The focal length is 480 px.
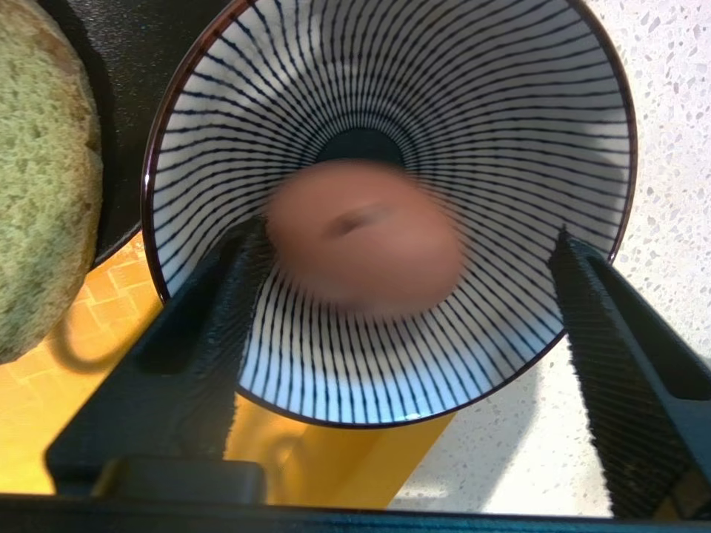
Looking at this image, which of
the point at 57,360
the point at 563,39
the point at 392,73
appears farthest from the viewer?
the point at 57,360

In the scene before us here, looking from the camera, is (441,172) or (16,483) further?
(16,483)

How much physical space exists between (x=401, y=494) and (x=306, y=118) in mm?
200

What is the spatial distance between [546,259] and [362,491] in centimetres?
12.3

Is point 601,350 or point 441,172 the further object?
point 441,172

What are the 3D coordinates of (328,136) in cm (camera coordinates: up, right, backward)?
(3.8, -0.8, -14.0)

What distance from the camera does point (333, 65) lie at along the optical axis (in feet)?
0.397

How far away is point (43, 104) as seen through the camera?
109 mm

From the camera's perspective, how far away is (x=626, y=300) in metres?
0.094

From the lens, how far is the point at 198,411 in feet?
0.246

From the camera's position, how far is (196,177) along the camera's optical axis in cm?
10.5

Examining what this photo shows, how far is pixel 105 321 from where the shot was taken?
16.6 cm

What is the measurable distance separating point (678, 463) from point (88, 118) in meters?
0.134

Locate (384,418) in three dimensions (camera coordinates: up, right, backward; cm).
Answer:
(-4.2, 0.8, -13.1)

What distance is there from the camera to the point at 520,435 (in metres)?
0.252

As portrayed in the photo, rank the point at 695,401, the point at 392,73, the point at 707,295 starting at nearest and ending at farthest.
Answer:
the point at 695,401 < the point at 392,73 < the point at 707,295

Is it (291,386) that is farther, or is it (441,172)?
(441,172)

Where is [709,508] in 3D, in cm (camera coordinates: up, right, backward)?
(-3.2, 4.7, -6.2)

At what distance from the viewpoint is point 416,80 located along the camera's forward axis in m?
0.132

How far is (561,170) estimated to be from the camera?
0.422 feet

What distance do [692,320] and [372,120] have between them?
0.707 ft

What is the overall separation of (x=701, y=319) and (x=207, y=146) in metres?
0.266

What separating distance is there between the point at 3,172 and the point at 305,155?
0.073 metres
